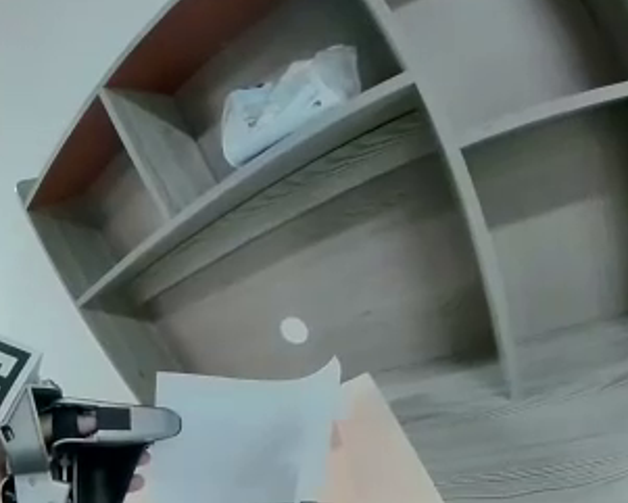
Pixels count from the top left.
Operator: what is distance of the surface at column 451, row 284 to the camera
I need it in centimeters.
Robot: 41.7
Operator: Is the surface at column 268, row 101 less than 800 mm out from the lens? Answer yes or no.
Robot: Yes.
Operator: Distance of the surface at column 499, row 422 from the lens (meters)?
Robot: 0.270
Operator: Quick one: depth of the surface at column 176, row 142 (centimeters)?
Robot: 44.4
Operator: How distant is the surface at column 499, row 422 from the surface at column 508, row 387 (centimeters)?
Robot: 4.5
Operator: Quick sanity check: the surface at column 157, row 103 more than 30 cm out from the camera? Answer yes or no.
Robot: Yes.
